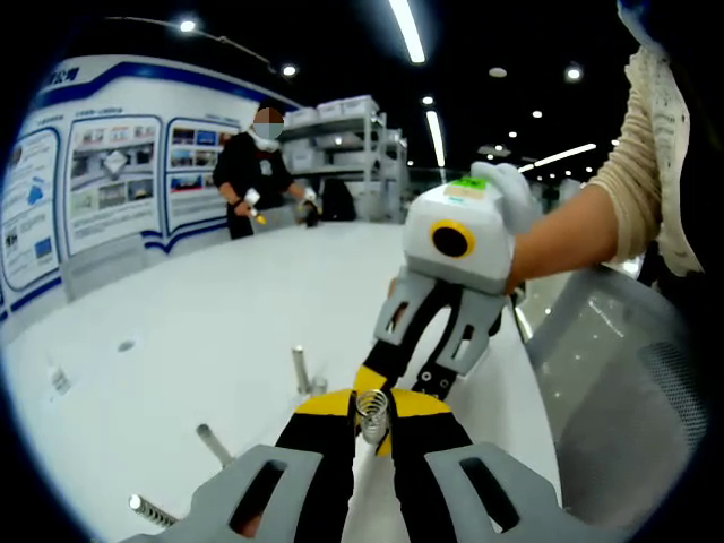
* **nearer item, point <333, 173> vs point <285, 308>:** Point <285, 308>.
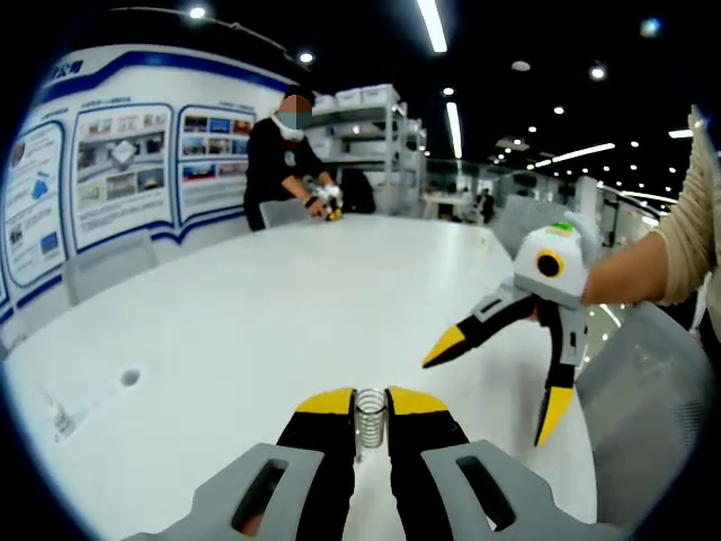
* **nearer item, point <183, 215> vs point <401, 197>:** Point <183, 215>.
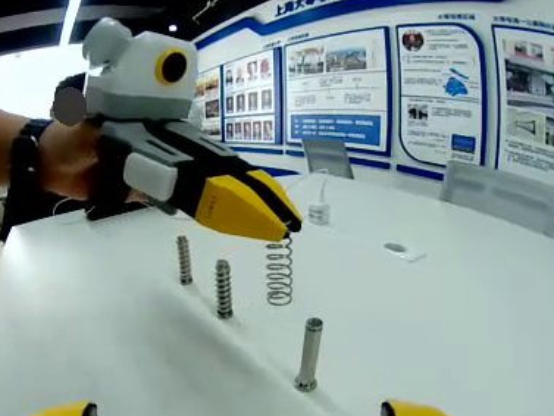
* **nearer item, point <232, 15> vs point <135, 397>:** Point <135, 397>.
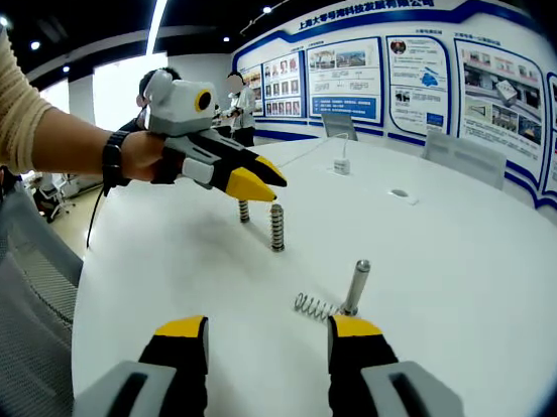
* **nearer item, point <248, 314> vs point <317, 103>:** Point <248, 314>.
